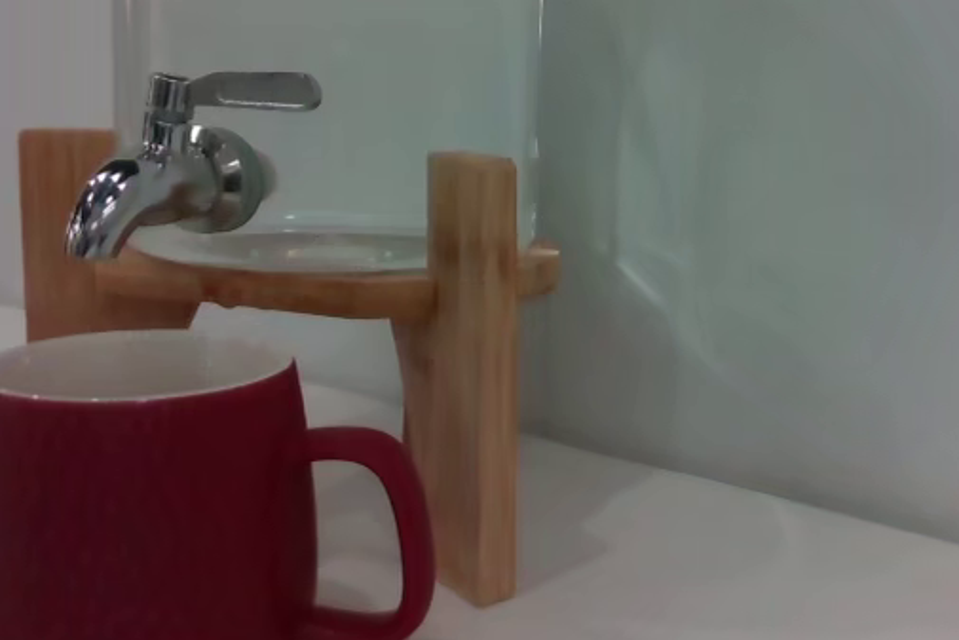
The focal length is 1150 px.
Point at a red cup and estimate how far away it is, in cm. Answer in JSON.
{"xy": [158, 451], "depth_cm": 27.9}
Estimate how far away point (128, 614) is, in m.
0.28
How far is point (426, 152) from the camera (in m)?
0.38
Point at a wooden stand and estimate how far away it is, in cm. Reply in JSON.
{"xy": [452, 312], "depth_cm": 36.9}
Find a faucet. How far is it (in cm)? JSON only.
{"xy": [196, 175], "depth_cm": 35.0}
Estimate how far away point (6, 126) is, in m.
0.79
